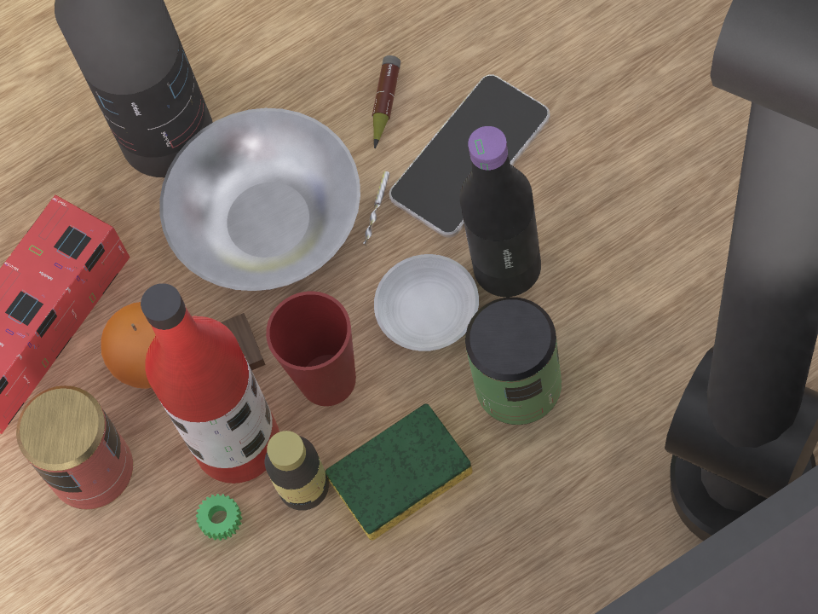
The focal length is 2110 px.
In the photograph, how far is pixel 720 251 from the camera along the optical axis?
1.839 metres

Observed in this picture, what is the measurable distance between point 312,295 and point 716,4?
0.490 m

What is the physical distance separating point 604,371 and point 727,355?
32.8cm

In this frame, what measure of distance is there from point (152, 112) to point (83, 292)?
171 mm

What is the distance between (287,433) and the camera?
1.713 metres

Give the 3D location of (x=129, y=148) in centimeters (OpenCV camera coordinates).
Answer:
(-25.1, -14.2, 189.1)

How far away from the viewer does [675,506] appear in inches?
68.57

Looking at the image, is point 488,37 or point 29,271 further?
point 488,37

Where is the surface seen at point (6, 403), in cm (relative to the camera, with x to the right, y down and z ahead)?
(-34.8, 8.4, 182.4)

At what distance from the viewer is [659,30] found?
1934 millimetres

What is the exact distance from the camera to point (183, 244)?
1864 millimetres

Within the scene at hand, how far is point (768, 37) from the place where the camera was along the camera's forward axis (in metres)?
1.163

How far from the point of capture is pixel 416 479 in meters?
1.760

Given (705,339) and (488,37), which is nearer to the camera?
(705,339)

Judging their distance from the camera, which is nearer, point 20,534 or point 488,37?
point 20,534

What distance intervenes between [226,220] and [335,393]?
21.2 centimetres

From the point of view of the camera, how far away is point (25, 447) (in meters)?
1.718
